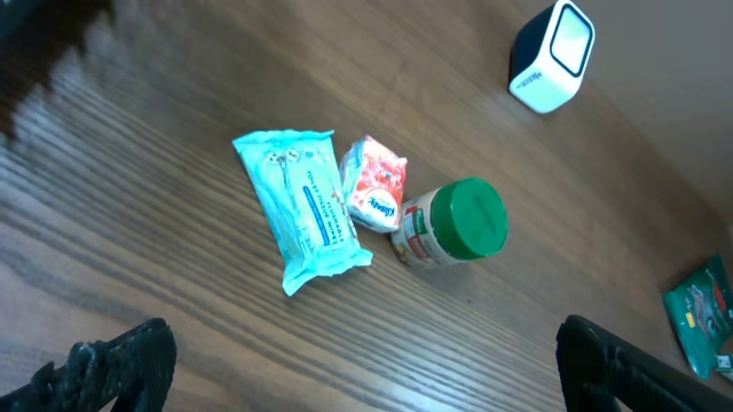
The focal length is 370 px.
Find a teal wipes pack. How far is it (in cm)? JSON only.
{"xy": [289, 158], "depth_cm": 28.4}
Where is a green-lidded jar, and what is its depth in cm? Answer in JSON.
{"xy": [451, 232], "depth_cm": 28.6}
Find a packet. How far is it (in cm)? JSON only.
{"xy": [372, 167], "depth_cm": 31.8}
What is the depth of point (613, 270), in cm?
55.5
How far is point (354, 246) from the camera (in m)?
0.285
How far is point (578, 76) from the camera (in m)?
0.507
